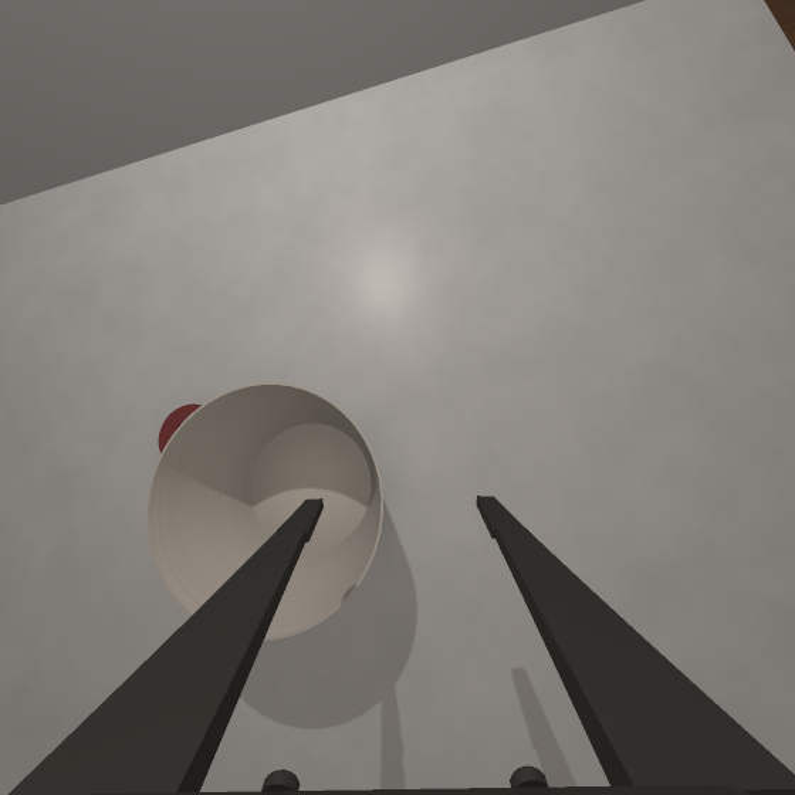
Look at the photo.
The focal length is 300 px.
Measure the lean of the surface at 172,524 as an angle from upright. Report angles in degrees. 13
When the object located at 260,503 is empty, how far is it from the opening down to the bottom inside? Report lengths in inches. 3.2
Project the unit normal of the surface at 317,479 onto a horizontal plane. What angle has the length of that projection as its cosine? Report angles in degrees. 90
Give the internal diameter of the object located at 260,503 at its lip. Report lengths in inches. 6.0
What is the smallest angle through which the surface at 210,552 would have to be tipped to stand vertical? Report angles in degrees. 14
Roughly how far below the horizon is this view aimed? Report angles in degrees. 80
